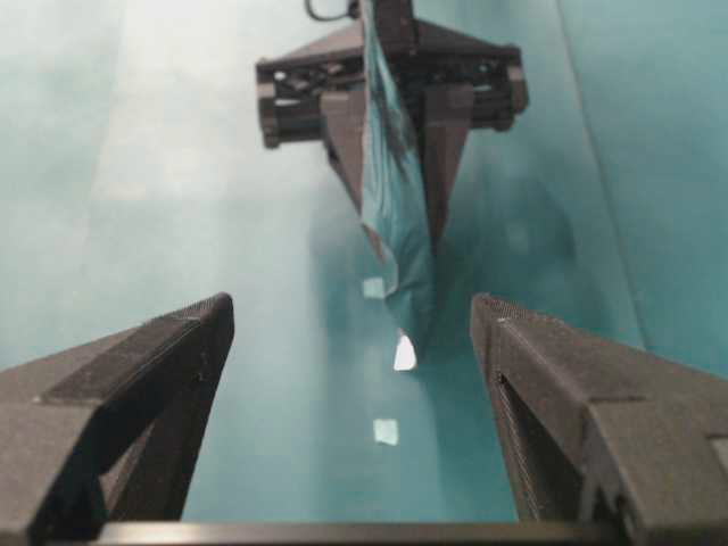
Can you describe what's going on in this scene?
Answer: Two dark gripper jaws frame the bottom of the view, open over a teal surface. Further back, another dark mechanical device is visible with a crinkled teal strip hanging in front of it. A few small pale patches show up on or near the surface.
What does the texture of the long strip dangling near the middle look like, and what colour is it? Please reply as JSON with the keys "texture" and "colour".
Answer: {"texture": "crinkled and creased", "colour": "teal"}
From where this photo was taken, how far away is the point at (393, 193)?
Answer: 11.3 inches
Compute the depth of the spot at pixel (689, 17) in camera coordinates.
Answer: 20.9 inches
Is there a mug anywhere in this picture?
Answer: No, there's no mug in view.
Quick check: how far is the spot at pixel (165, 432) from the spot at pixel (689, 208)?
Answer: 15.9 inches
